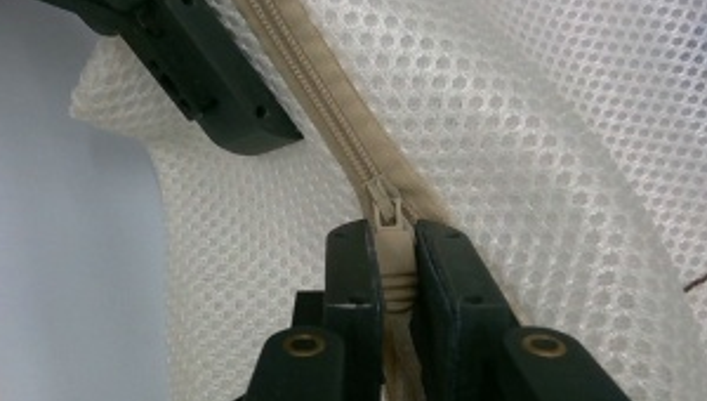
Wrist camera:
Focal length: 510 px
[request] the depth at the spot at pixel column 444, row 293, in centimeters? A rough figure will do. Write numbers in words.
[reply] seven centimetres
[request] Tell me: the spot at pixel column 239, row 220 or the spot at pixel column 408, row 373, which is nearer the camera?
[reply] the spot at pixel column 408, row 373
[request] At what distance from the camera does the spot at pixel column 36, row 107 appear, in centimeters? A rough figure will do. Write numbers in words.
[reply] eighteen centimetres
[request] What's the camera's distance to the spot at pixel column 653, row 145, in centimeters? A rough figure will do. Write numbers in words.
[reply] sixteen centimetres
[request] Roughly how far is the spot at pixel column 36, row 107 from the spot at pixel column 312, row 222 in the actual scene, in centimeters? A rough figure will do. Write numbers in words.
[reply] twelve centimetres
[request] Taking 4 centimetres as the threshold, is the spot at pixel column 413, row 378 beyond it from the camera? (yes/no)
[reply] yes
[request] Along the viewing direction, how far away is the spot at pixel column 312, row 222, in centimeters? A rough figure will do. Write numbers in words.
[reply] thirteen centimetres
